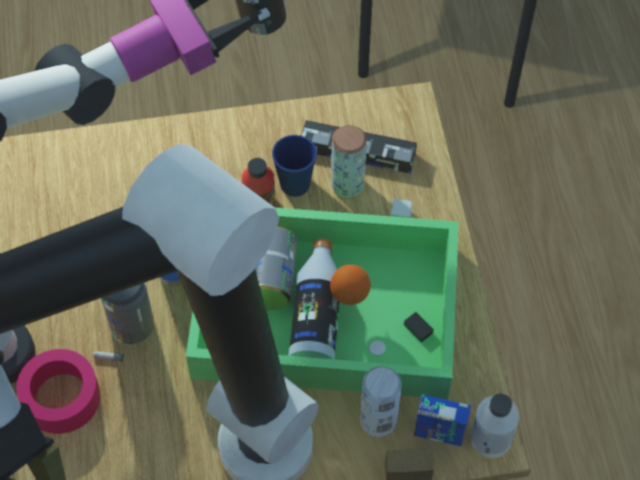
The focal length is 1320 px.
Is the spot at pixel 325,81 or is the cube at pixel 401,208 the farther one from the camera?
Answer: the spot at pixel 325,81
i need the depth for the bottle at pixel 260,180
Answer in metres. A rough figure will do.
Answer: 2.0 metres
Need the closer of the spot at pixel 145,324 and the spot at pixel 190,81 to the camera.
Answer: the spot at pixel 145,324
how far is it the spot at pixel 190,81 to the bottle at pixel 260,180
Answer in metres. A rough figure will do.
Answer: 1.4 metres
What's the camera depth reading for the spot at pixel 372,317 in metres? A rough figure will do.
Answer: 2.0 metres
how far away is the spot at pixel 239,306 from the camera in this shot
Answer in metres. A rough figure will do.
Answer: 1.4 metres
